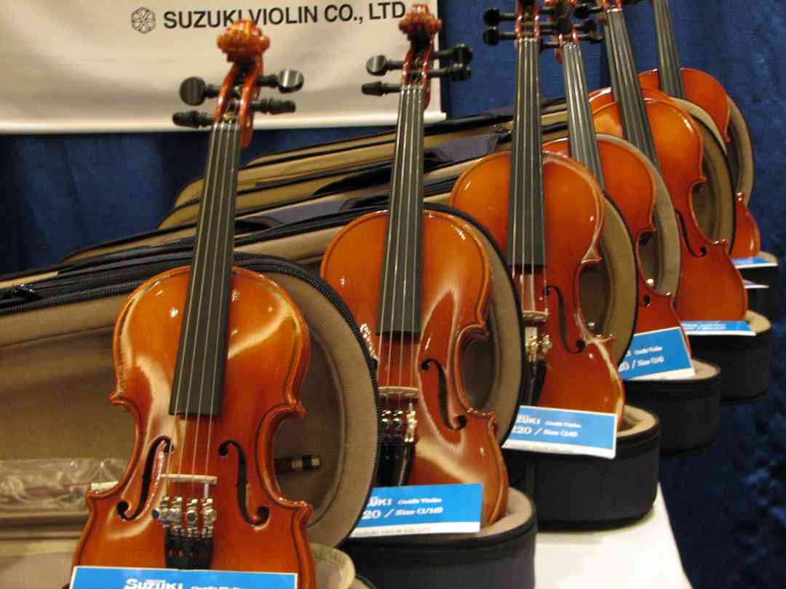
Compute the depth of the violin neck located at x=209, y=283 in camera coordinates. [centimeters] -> 76.1 centimeters
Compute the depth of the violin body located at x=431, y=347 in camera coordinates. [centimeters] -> 86.0 centimeters
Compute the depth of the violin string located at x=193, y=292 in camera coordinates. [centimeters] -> 76.1 centimeters
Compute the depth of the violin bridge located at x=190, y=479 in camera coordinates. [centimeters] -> 73.5 centimeters
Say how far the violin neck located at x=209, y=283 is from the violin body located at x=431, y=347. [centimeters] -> 16.3 centimeters
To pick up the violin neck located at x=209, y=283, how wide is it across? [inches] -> 0.8 inches
